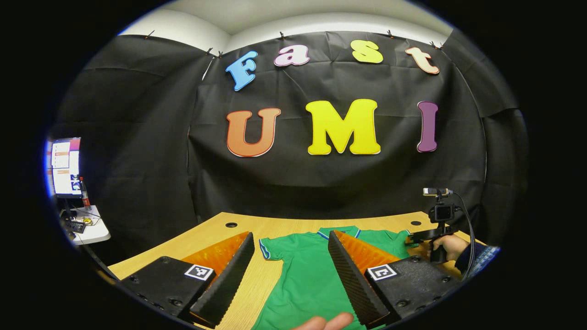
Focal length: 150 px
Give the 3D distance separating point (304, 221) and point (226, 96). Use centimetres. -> 91.0 centimetres
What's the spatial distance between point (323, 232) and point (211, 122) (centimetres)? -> 87.5 centimetres
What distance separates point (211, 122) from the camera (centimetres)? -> 74.5 centimetres
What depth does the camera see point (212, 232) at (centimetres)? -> 46.9 centimetres
